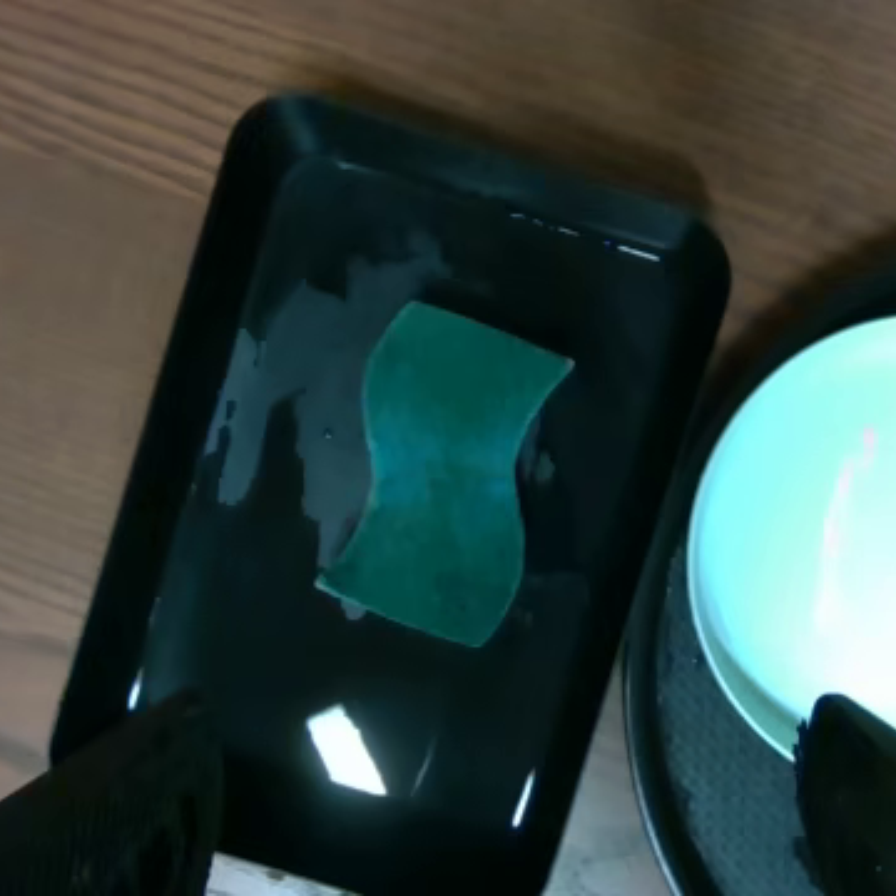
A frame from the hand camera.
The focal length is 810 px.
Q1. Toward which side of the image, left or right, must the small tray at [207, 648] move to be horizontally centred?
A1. Right

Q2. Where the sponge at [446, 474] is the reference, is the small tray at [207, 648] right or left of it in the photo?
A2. Left

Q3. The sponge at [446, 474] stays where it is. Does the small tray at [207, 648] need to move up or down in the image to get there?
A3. Up

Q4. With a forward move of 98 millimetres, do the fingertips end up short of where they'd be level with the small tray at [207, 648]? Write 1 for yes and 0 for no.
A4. 1

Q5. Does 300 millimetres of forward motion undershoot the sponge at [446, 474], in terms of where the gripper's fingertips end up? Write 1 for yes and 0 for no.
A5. 0

